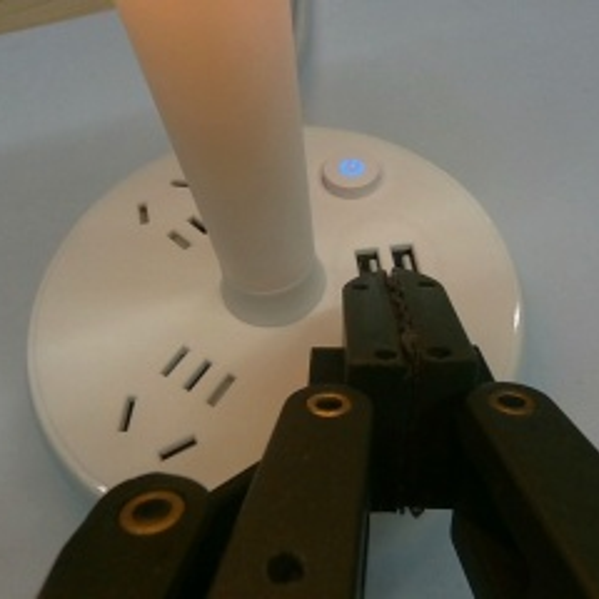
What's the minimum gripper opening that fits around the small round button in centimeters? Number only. 1.5
